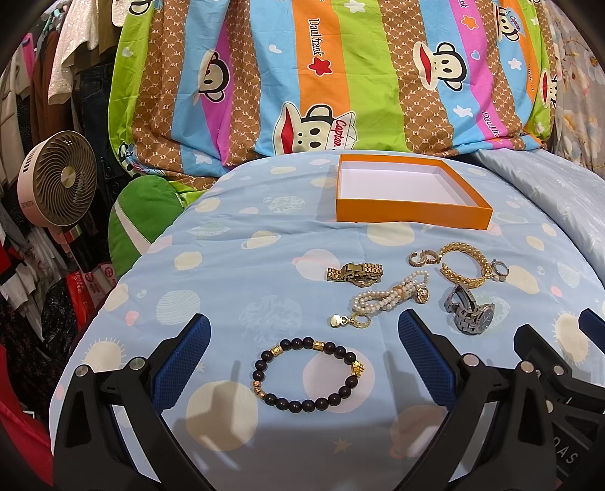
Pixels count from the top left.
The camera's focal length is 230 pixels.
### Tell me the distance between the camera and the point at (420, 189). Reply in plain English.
It's 335 mm away.

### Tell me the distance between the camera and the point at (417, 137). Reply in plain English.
It's 494 mm away.

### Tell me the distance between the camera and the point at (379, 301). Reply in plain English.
It's 164 mm away.

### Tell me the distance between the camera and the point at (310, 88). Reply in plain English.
It's 502 mm away.

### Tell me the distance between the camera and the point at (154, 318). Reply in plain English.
It's 178 mm away.

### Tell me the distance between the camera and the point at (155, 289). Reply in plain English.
It's 209 mm away.

